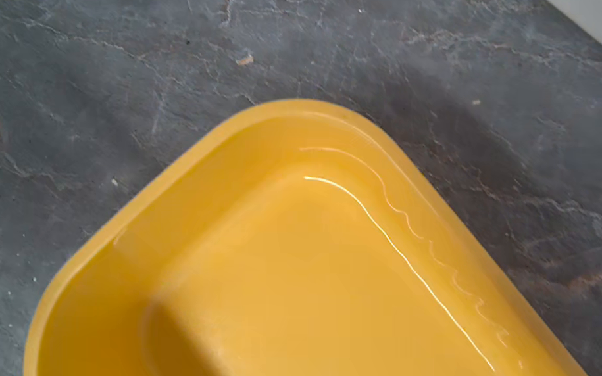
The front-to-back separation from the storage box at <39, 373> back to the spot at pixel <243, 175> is 4 cm.
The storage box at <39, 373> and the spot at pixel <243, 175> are 11 cm apart.
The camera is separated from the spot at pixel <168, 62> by 25 cm.
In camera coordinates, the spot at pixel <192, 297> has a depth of 22 cm.
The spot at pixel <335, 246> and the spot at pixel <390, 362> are 6 cm apart.
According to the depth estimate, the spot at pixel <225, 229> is 23 cm from the camera.
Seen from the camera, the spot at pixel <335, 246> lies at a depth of 22 cm.
